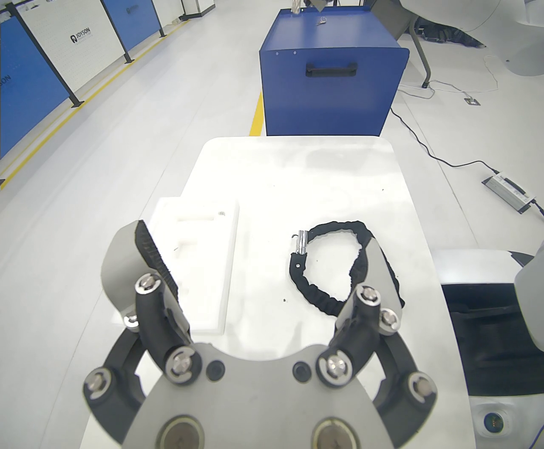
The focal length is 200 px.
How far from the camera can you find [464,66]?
218.8cm

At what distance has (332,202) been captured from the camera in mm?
504

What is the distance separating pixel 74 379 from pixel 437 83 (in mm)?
3743

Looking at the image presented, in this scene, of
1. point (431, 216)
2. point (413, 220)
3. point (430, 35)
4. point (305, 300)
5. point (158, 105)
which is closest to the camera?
point (305, 300)

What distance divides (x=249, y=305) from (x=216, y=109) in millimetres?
2169

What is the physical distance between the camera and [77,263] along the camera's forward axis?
4.063 ft

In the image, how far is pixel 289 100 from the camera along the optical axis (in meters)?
0.644

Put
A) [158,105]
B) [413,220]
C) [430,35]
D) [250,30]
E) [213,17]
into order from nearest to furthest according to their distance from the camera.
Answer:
1. [413,220]
2. [158,105]
3. [430,35]
4. [250,30]
5. [213,17]

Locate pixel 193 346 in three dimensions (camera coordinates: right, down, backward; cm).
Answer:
(-2.2, 3.9, -6.5)

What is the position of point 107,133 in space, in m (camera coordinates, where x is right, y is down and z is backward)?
(-1.600, -0.992, -2.041)

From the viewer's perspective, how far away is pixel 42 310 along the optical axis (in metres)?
1.098

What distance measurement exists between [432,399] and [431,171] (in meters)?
1.744

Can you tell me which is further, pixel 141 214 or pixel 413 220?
pixel 141 214

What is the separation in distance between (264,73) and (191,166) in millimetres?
1139

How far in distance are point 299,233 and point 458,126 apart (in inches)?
83.19

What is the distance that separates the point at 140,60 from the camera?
10.465 feet

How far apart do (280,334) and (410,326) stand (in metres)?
0.222

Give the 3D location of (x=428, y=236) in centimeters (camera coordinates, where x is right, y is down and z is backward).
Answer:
(91.8, 4.4, -107.4)

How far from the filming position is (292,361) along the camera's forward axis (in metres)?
0.061

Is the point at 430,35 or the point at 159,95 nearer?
the point at 159,95

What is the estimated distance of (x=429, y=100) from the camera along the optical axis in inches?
70.66

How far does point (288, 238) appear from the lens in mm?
457

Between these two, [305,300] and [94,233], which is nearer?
[305,300]
